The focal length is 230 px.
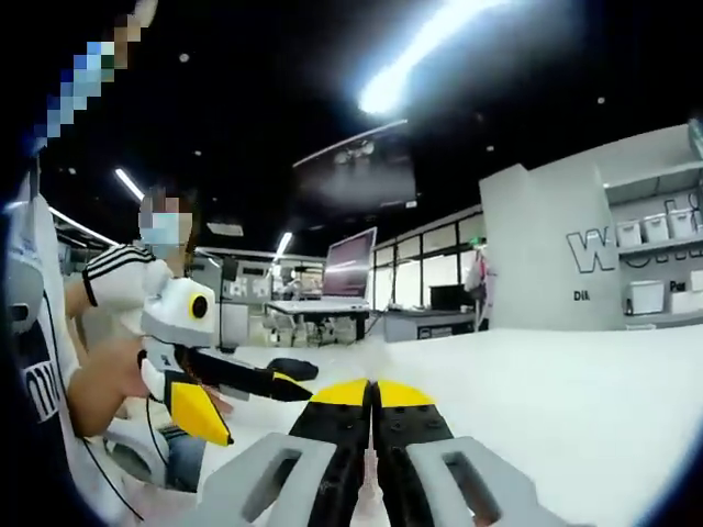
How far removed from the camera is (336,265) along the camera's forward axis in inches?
36.12

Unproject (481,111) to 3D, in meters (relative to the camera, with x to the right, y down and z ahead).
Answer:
(1.151, -1.623, 1.679)

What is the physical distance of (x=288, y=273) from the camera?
537.8 cm

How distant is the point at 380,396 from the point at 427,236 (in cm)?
490.9

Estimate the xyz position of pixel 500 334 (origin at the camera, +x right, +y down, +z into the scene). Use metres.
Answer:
(0.603, 0.273, 0.895)

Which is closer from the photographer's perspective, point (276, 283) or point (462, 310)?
point (462, 310)

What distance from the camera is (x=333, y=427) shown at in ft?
0.211

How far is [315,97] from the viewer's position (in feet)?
5.314

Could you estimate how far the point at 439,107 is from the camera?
5.662 feet

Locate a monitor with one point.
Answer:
[349, 264]

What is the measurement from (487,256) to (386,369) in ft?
9.156

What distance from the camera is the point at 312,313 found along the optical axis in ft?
1.986

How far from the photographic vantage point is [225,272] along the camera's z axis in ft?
10.008

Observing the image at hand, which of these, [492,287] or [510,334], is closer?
[510,334]

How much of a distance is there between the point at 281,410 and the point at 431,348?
1.751ft

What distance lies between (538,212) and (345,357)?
287.7 cm

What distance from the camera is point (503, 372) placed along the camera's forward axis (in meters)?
0.382

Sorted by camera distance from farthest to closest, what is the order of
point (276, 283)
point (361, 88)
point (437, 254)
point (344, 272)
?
point (276, 283) → point (437, 254) → point (361, 88) → point (344, 272)
